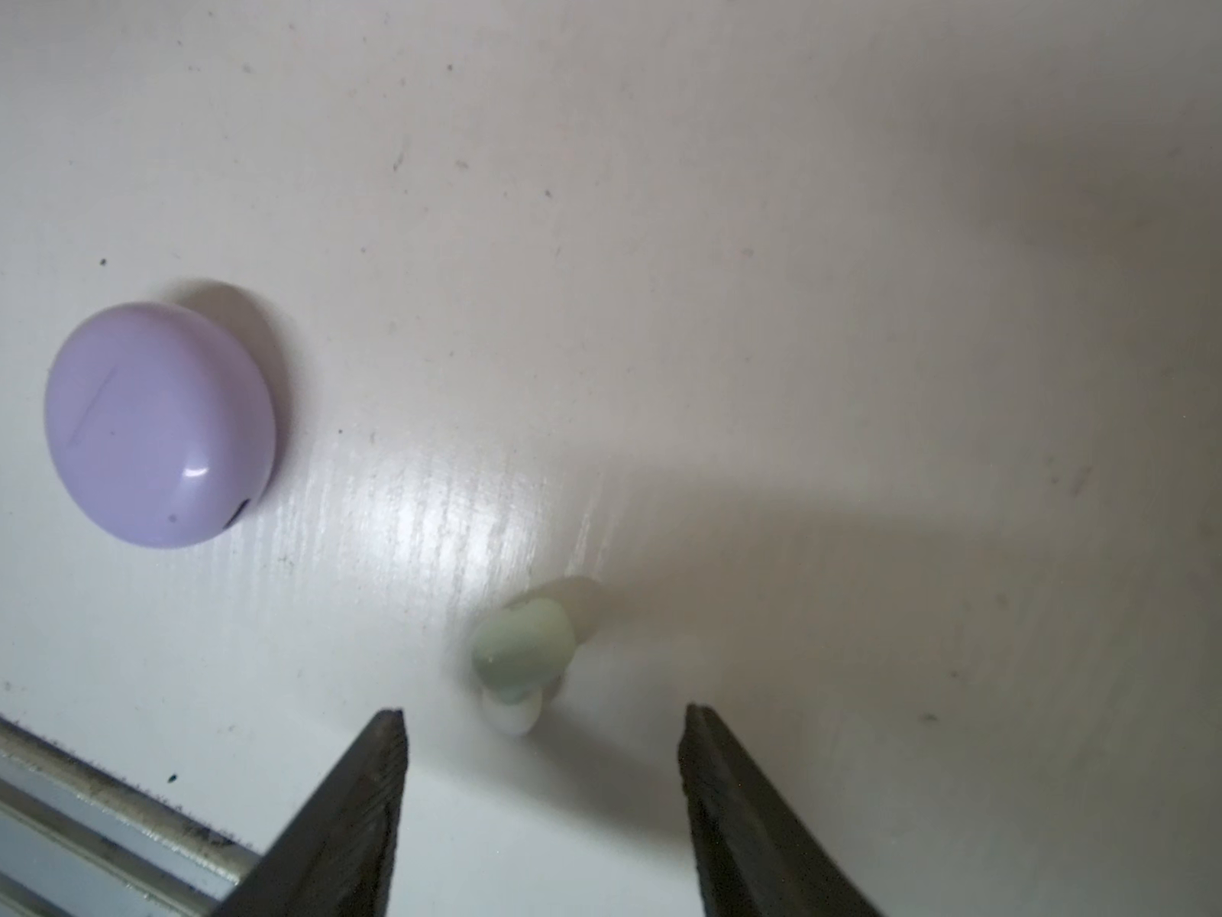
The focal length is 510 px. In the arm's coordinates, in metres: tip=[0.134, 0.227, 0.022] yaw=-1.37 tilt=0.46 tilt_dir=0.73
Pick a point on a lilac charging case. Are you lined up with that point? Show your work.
Lilac charging case: at (161, 418)
Going straight down, the gripper lands at: (556, 691)
Error right in the image ~ -0.074 m
Error up in the image ~ 0.055 m
Image right, in the arm's axes = (cos(yaw), sin(yaw)) = (cos(-1.37), sin(-1.37)) = (0.199, -0.980)
Image up, in the arm's axes = (-sin(yaw), cos(yaw)) = (0.980, 0.199)
Move = error right * image right + error up * image up = -0.074 * (0.199, -0.980) + 0.055 * (0.980, 0.199) = (0.039, 0.083) m
New position = tip + move = (0.134, 0.227) + (0.039, 0.083) = (0.173, 0.310) m
Length of the move = sqrt(0.039**2 + 0.083**2) = 0.092 m
Lined up (within 0.02 m)? 0.092 >= 0.02, so no
